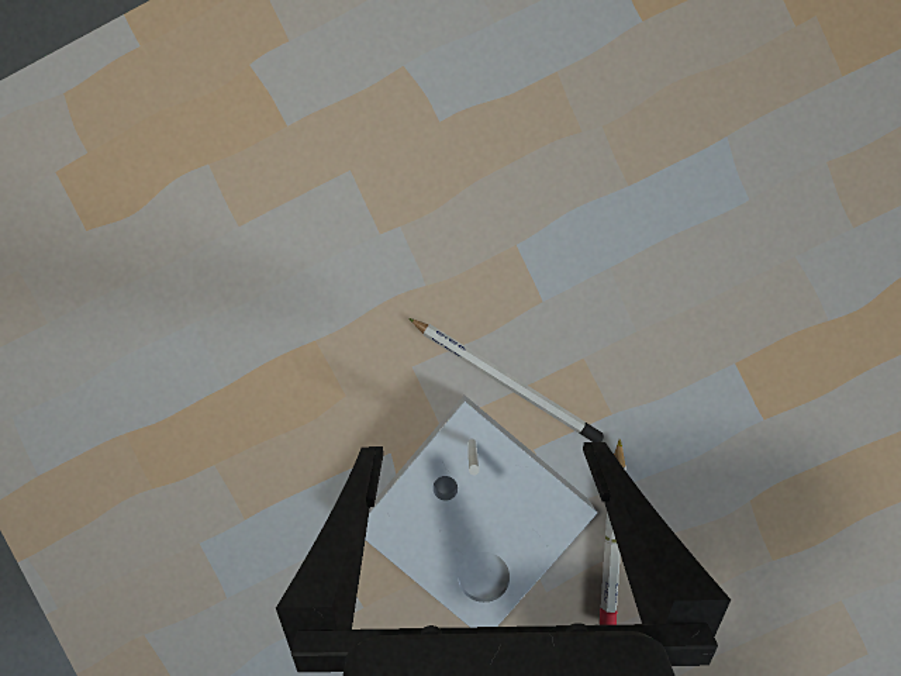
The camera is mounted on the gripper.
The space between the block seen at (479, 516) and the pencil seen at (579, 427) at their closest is 1.7 cm.
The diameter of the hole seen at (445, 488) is 1.4 cm.
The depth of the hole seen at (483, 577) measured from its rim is 0.3 cm.
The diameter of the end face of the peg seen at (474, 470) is 0.5 cm.
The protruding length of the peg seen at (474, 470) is 4.4 cm.
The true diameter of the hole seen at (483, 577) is 2.8 cm.
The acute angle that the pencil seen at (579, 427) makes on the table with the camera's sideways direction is 32 degrees.
